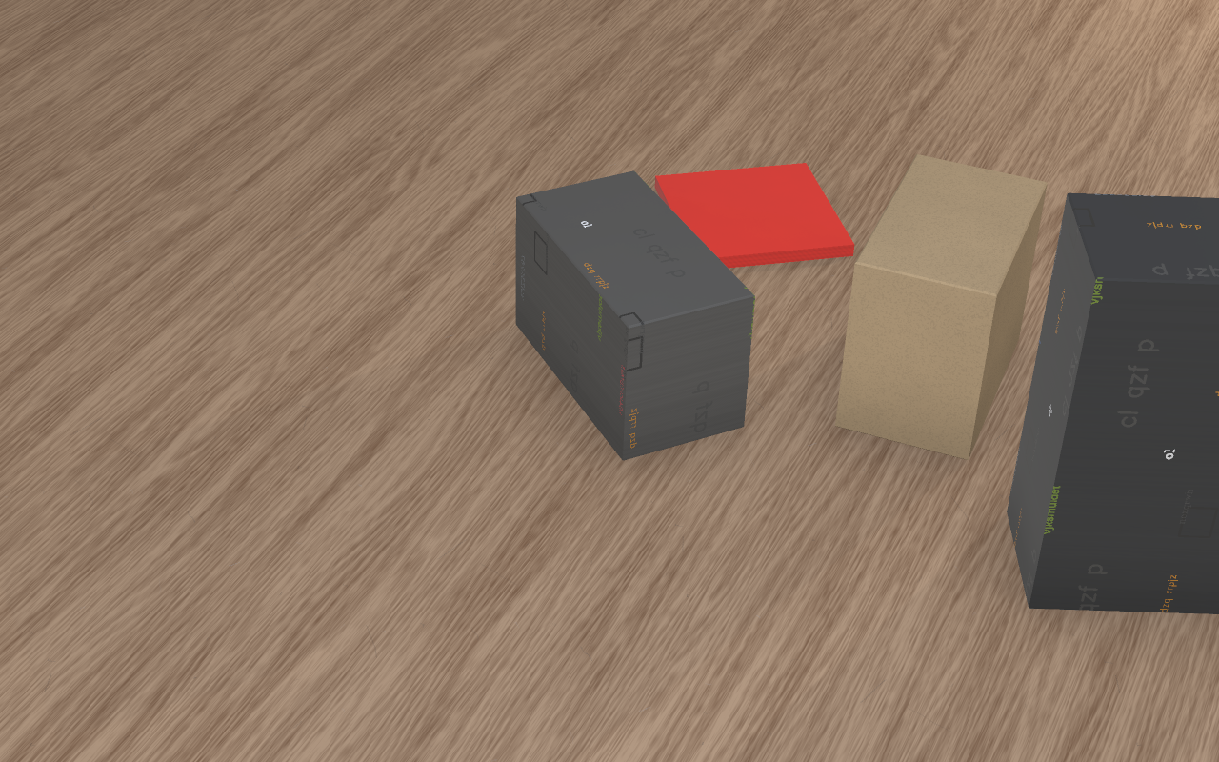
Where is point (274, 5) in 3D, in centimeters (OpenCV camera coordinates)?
(-21.9, -24.6, 132.6)

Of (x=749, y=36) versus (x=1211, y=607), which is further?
(x=749, y=36)

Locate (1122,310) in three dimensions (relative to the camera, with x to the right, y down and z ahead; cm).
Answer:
(19.8, -2.7, 78.1)

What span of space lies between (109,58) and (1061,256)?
672mm

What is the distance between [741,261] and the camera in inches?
42.69

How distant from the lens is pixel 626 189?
0.999 metres

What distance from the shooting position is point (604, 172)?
45.79 inches

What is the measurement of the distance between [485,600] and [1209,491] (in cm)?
30.6

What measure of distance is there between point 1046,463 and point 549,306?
263 mm

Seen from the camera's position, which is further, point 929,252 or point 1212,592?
point 929,252

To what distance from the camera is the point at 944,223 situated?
3.110 ft

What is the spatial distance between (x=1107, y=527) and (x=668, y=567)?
7.41 inches

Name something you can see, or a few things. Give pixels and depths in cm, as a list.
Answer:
- box (938, 305): 91.4 cm

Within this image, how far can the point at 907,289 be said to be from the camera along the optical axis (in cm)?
91.6

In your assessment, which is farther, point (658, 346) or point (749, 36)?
point (749, 36)

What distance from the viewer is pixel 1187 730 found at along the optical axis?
817 millimetres

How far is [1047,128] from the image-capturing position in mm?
1223

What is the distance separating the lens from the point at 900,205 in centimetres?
96.0
